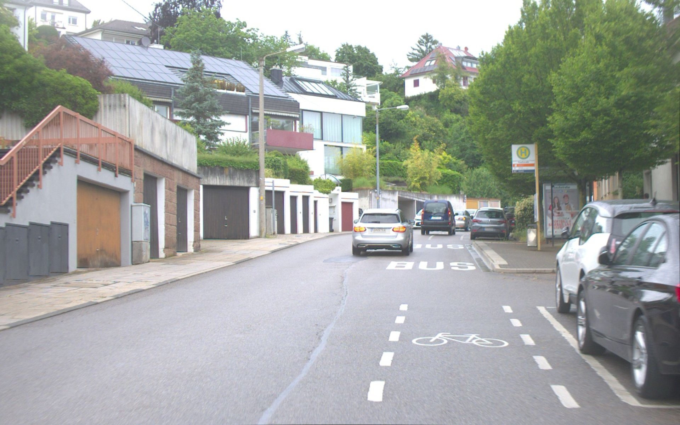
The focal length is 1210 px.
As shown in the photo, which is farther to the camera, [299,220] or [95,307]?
[299,220]

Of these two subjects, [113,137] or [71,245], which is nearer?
[71,245]

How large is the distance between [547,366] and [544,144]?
29.9m

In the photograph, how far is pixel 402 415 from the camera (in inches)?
338

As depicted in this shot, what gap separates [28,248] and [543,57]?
20.7m

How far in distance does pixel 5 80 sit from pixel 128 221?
516cm

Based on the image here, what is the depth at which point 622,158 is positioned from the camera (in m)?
31.0

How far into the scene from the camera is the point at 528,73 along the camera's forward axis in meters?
37.6

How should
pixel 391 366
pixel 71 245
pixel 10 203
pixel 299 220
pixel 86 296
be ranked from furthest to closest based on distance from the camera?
1. pixel 299 220
2. pixel 71 245
3. pixel 10 203
4. pixel 86 296
5. pixel 391 366

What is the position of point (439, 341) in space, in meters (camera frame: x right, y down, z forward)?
(1.12, 1.46, 13.32)

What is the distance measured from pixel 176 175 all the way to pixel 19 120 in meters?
5.15

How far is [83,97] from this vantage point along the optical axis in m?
31.8

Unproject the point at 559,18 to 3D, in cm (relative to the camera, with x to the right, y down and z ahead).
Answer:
(711, -605, 3894)

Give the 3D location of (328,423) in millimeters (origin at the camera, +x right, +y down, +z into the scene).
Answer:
(-66, 1452, 8229)

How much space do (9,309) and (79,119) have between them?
30.5 feet

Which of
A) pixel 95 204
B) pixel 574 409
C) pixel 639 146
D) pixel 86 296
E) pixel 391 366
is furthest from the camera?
pixel 639 146

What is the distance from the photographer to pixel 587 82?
31.8 meters

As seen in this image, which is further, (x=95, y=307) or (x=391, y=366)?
(x=95, y=307)

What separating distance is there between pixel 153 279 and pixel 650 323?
16500 millimetres

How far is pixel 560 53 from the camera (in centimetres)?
3733

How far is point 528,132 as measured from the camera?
127ft

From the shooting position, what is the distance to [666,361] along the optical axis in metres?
8.71

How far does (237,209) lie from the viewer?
175 ft
